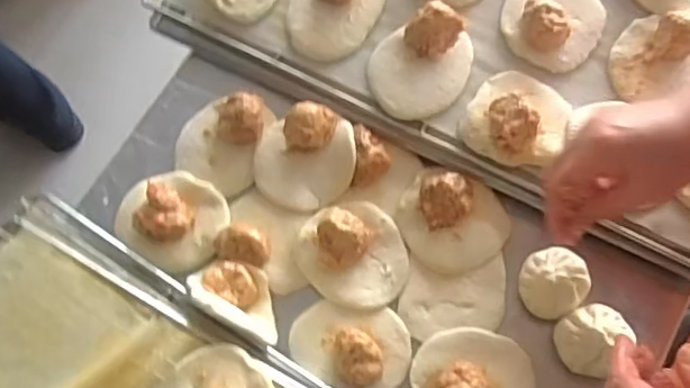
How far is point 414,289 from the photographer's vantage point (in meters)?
0.557

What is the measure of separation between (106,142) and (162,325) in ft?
4.768

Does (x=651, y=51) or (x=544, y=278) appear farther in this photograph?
(x=651, y=51)

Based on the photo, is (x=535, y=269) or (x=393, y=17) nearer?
(x=535, y=269)

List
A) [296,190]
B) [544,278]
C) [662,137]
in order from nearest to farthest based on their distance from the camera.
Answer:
[662,137] < [544,278] < [296,190]

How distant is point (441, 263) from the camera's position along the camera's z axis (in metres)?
0.564

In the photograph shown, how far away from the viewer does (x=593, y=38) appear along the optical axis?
2.011 ft

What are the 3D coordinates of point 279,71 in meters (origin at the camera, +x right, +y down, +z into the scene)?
(-0.059, -0.109, 0.626)

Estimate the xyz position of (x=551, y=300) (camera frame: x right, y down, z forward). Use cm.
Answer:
(16.0, 8.3, 52.3)

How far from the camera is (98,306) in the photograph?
52.2cm

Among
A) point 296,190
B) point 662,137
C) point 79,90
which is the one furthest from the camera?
point 79,90

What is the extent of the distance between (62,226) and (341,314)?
24.4 cm

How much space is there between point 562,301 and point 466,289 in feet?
0.250

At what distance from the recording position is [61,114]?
4.656 feet

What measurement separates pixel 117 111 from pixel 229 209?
1.401 m

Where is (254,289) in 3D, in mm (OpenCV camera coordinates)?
(-72, 77, 542)

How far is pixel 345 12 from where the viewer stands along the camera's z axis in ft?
2.068

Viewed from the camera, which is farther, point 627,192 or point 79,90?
point 79,90

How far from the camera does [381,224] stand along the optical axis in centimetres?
57.6

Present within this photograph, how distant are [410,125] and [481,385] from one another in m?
0.227

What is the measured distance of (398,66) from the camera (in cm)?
60.4

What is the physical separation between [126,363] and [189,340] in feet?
0.162

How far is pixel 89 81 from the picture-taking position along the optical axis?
1.826 meters
